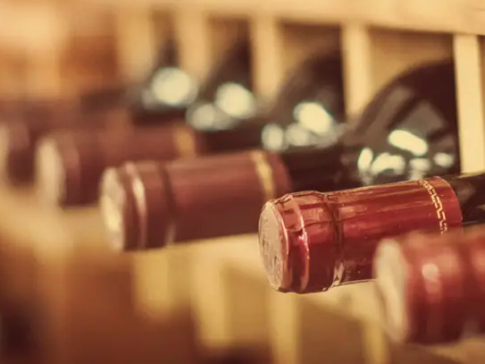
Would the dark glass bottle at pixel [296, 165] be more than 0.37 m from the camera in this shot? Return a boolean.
True
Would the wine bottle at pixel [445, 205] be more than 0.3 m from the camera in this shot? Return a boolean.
True
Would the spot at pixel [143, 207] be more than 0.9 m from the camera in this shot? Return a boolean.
False
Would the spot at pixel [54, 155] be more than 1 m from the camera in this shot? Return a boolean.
False
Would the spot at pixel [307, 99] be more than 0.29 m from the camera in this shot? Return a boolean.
True
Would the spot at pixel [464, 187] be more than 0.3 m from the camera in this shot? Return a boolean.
True
